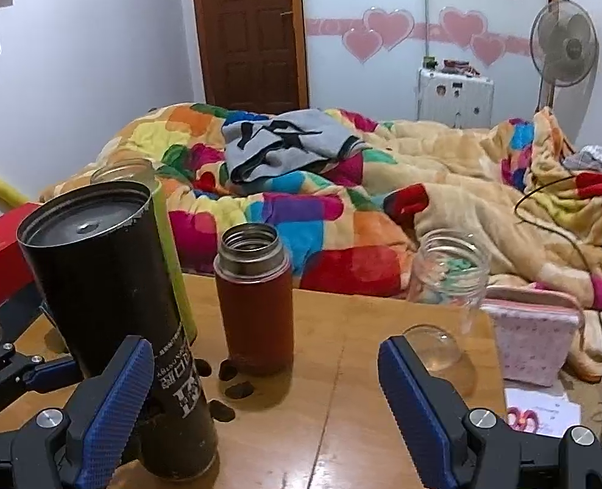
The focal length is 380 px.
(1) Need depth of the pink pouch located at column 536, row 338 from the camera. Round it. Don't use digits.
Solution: forty-six centimetres
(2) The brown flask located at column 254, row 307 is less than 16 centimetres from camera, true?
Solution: no
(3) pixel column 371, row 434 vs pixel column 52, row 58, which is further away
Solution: pixel column 52, row 58
